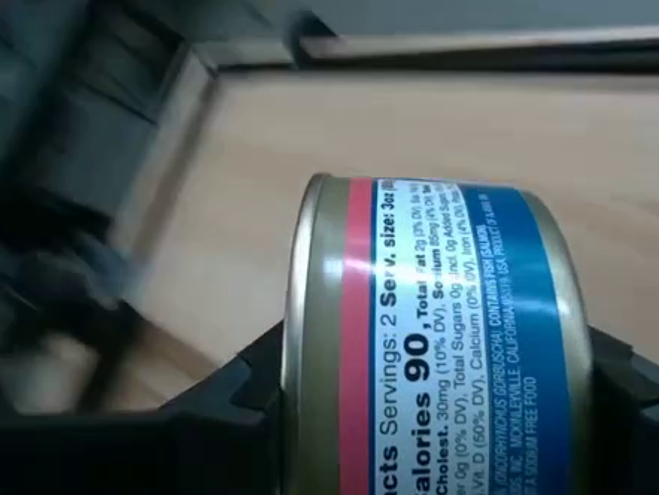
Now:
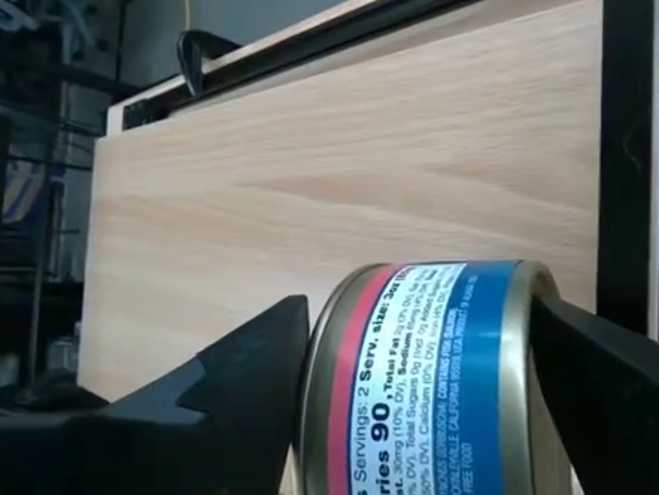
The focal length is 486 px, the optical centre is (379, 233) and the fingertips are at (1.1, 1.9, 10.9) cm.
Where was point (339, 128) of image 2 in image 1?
[509, 139]
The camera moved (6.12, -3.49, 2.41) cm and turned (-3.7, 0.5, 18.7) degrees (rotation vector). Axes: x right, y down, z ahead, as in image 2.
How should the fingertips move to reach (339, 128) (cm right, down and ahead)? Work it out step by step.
Match in image 1: (509, 139)
Lens distortion: small
Without the rotation = (509, 139) rotated by (3.7, -0.5, -18.7) degrees = (464, 70)
Disparity in x = 464 - 339 = 125 px
Pixels from centre = 464 - 379 = 85 px
Depth = (focal length * move right - pixels from centre * move ahead) / disparity = (486 * 6.12 - 85 * 2.41) / 125 = (2974.32 - 204.85) / 125 = 2769.47 / 125 = 22.2 cm
Right of the camera = (x - centre x) * depth / focal length = (339 - 379) * 22.2 / 486 = -1.8 cm
Down from the camera = (y - centre y) * depth / focal length = (128 - 233) * 22.2 / 486 = -4.8 cm
Offset = (right, down, depth) - fingertips = (-1.8, -4.8, 22.2) - (1.1, 1.9, 10.9) = (-2.9, -6.7, 11.3) cm
Is that point where the fingertips would close? no
